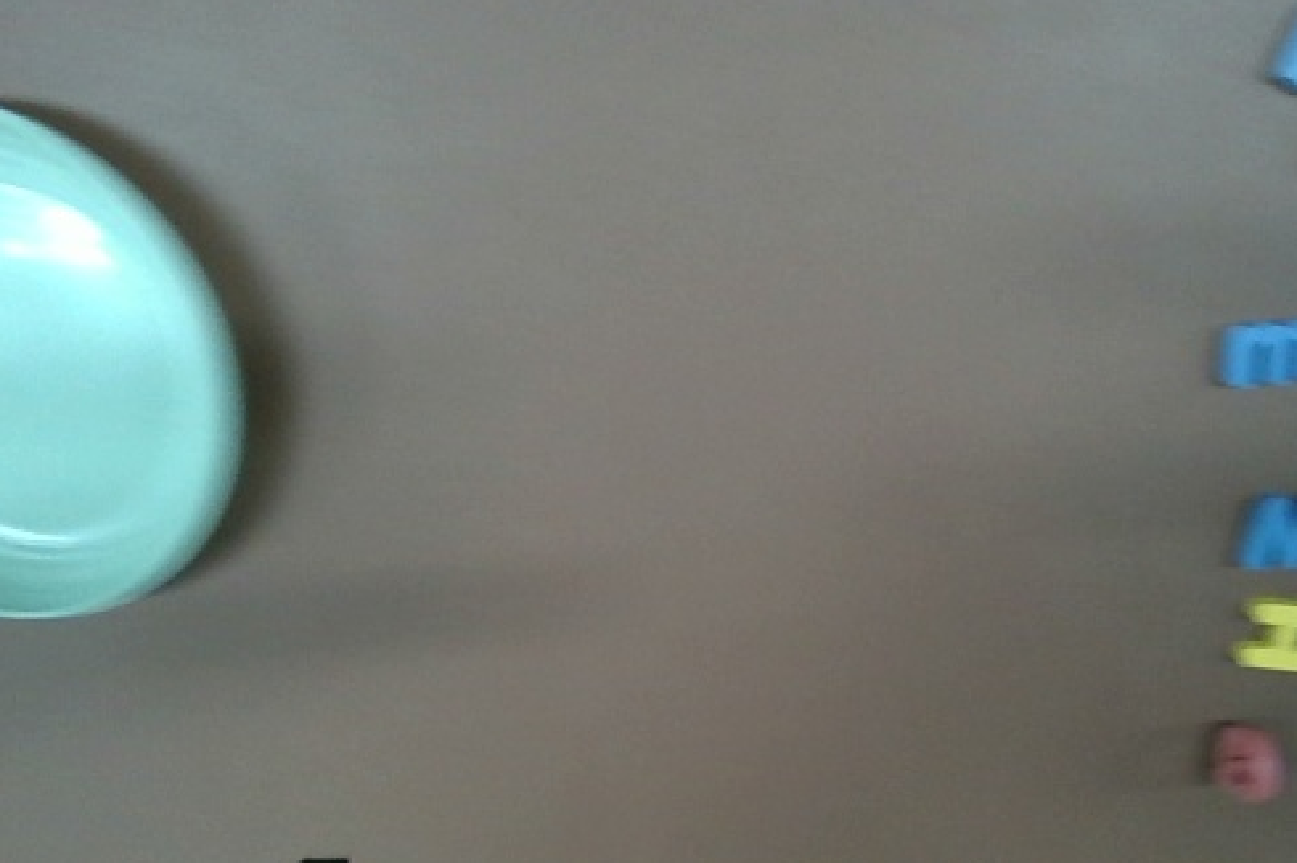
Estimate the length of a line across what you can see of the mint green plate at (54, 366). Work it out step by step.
True size ≈ 18.5 cm
Edges: (55, 133), (55, 615)
Apparent size = 615 − 133 = 482 px
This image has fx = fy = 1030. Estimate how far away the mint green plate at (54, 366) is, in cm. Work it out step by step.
Distance from the camera = focal length × true size ÷ apparent size = 1030 × 18.5 ÷ 482 = 39.5 cm
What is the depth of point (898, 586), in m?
0.429
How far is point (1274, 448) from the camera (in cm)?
40.8
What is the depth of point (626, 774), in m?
0.461
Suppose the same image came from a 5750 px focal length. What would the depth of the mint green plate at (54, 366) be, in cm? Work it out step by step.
Distance from the camera = focal length × true size ÷ apparent size = 5750 × 18.5 ÷ 482 = 220.7 cm
